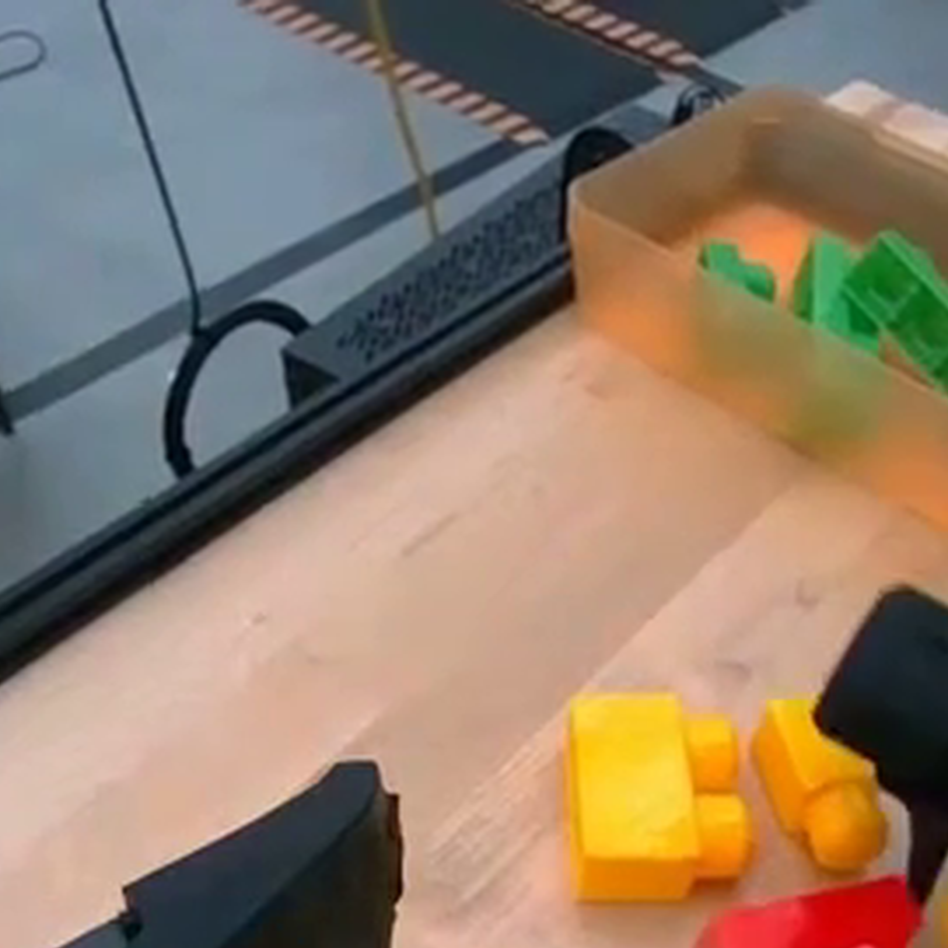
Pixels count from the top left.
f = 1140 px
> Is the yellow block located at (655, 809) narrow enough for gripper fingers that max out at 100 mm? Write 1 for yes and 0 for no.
1
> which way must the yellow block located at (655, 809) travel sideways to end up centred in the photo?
left
